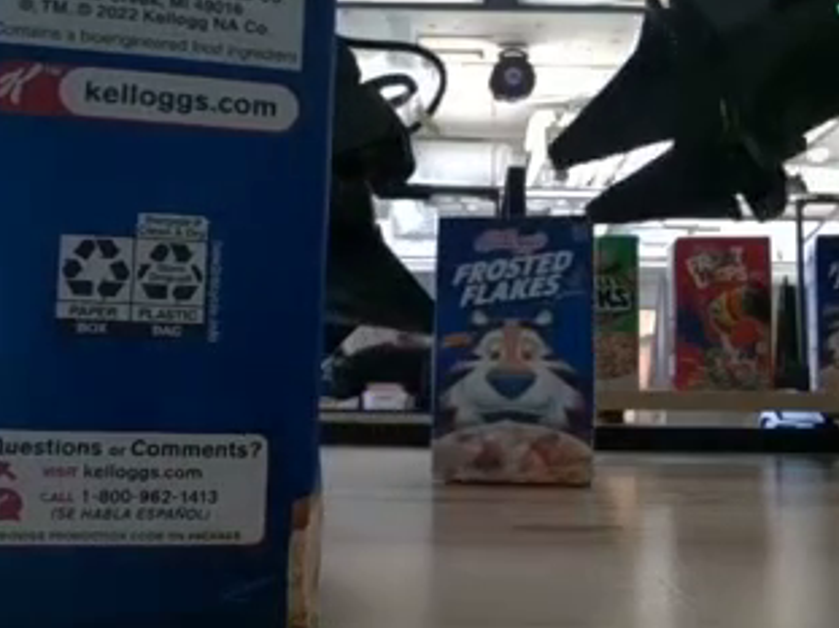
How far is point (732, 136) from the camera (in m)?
0.428
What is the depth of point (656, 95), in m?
0.370
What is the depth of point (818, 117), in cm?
38.7
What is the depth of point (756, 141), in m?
0.412
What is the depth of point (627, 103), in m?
0.374
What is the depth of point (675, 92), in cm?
36.7
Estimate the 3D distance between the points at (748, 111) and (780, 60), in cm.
4.9
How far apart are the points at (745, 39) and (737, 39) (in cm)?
0.3
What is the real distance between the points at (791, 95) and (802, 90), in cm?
0.7
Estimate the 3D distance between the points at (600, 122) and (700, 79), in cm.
5.1
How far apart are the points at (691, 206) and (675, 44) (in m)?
0.111
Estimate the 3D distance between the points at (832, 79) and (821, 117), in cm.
1.9
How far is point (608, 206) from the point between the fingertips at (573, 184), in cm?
3.5
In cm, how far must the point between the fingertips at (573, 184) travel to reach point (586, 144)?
4.5
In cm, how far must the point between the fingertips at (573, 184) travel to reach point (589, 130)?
4.7
